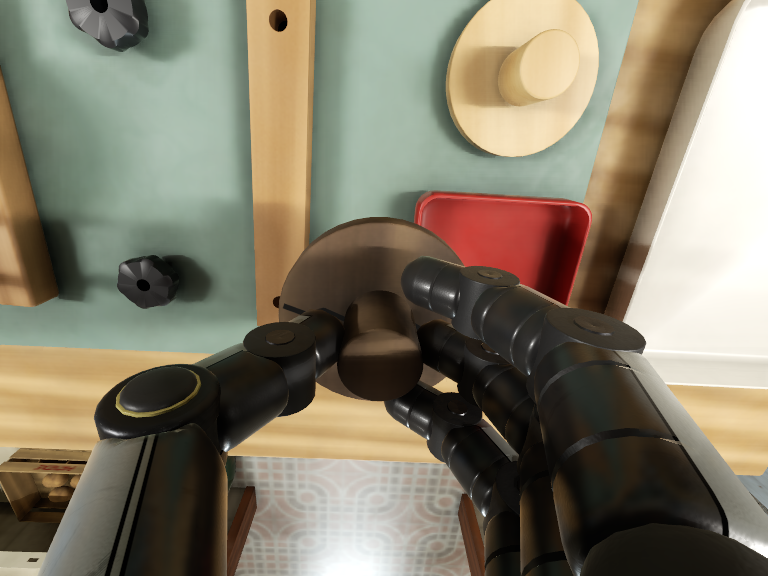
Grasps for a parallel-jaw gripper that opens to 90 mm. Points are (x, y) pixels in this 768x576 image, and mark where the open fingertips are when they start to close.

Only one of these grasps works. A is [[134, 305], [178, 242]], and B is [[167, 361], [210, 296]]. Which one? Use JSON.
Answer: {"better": "A", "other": "misses"}

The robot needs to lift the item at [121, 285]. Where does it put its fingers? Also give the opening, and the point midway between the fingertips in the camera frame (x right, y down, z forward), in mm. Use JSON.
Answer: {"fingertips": [[129, 244], [184, 307]], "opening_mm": 68, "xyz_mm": [-198, -10, 303]}

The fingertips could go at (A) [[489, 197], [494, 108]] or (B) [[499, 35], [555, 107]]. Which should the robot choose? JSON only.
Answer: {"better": "B", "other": "finger_hits_object"}

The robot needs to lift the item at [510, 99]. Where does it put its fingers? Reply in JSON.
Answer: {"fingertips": [[517, 25], [536, 119]]}

